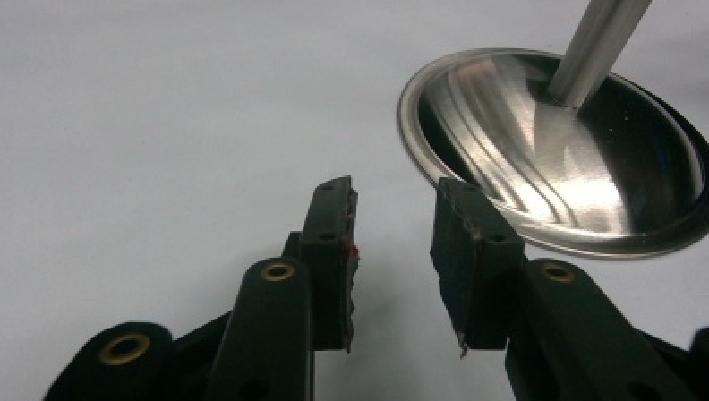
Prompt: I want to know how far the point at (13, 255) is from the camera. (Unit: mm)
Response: The camera is 132 millimeters from the point at (13, 255).

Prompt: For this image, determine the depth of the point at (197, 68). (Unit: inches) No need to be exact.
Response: Close to 8 inches.

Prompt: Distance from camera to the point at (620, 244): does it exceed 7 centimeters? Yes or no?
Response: Yes

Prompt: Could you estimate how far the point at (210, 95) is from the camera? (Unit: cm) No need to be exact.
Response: It's roughly 19 centimeters from the lens.

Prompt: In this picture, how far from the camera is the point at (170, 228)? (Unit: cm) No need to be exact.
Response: The depth is 14 centimeters.

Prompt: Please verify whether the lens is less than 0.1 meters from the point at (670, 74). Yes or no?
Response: No

